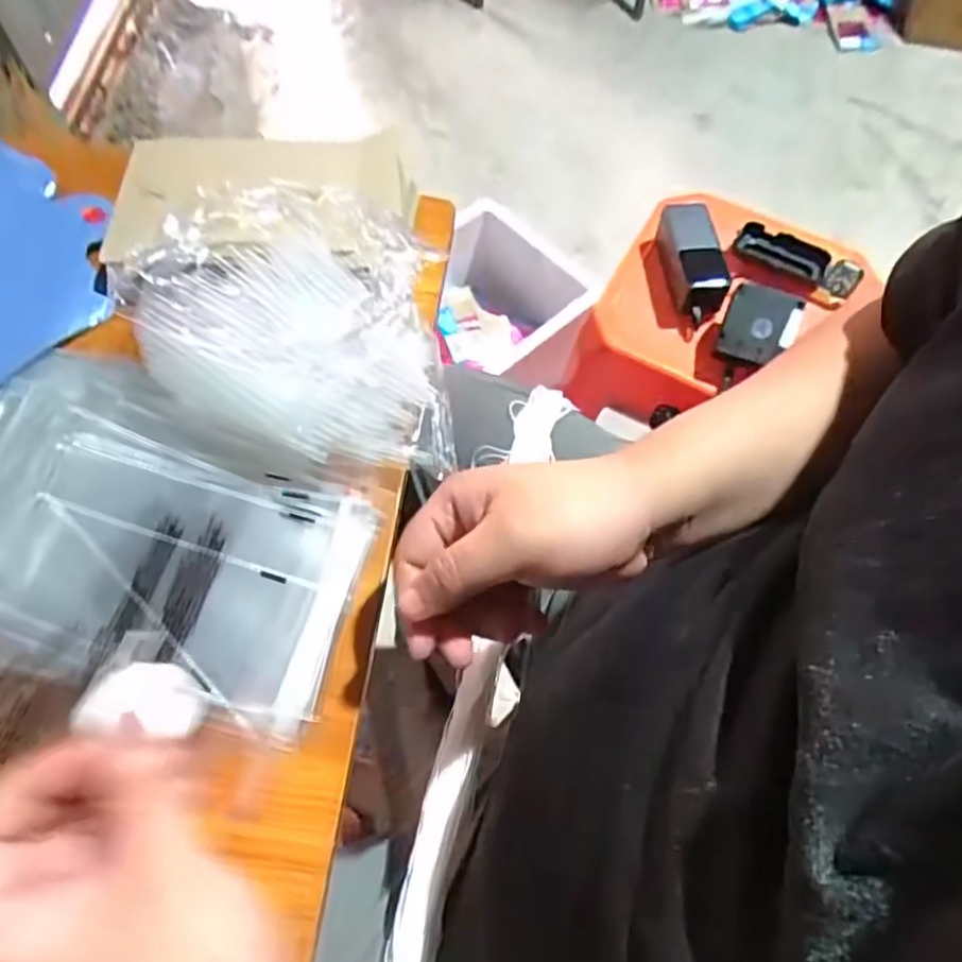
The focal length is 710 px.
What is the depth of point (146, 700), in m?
0.266
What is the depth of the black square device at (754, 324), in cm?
74.6
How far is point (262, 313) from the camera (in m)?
0.386
